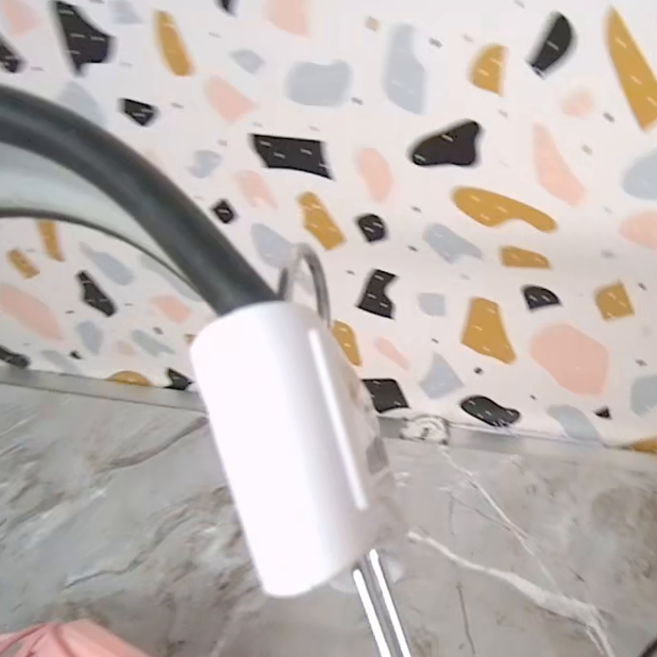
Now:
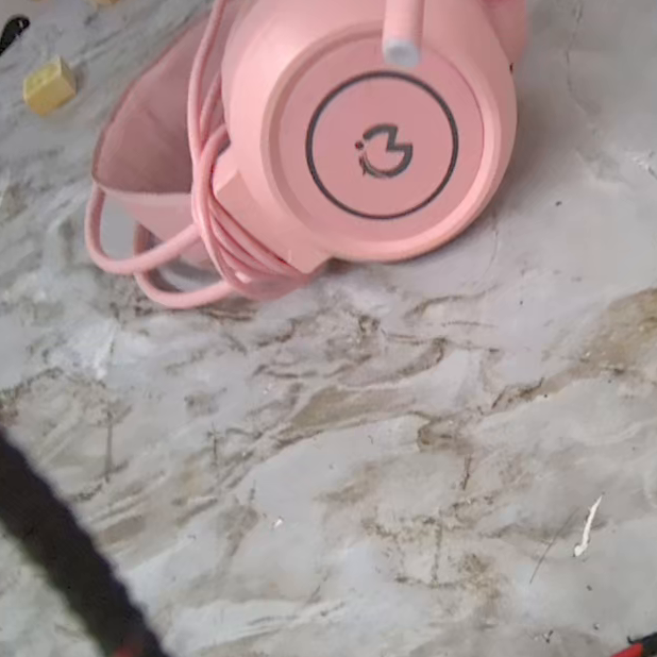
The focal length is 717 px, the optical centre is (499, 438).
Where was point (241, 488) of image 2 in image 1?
out of view
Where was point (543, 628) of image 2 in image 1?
out of view
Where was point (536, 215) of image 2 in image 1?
out of view
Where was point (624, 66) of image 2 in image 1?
out of view
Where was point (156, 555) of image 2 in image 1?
out of view
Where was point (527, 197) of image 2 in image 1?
out of view
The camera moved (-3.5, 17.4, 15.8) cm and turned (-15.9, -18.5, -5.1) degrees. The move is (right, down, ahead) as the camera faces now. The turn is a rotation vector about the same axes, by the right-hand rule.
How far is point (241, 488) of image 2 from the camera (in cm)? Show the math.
In image 1: out of view, so can't triangulate
Estimated depth ≈ 26.3 cm
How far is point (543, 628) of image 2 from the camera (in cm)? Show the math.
In image 1: out of view, so can't triangulate
Estimated depth ≈ 20.0 cm
